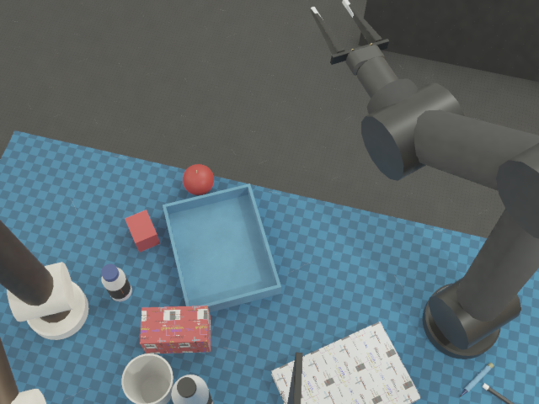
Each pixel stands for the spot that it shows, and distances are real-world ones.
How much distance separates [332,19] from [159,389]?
5.979ft

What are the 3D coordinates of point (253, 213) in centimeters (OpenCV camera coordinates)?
(-3.2, 2.3, 138.1)

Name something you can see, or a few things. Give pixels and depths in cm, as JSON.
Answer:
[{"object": "bottle", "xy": [190, 390], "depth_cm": 105.3}]

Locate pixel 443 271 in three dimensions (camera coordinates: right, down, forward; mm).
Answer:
(342, 137, 1331)

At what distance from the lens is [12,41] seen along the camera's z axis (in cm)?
258.9

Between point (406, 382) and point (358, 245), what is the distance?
11.22 inches

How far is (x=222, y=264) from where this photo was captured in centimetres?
133.2

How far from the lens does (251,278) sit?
1320 mm

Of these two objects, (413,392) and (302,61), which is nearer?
(413,392)

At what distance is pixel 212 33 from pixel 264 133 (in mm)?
496

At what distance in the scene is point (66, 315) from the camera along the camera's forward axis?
1249 millimetres

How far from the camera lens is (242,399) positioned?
48.07 inches

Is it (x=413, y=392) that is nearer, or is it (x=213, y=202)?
(x=413, y=392)

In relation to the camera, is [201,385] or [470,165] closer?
[470,165]

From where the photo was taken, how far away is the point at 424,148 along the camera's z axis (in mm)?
941

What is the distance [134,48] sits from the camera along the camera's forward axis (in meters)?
2.578

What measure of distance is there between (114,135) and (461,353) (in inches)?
61.68

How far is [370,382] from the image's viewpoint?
1.209 meters
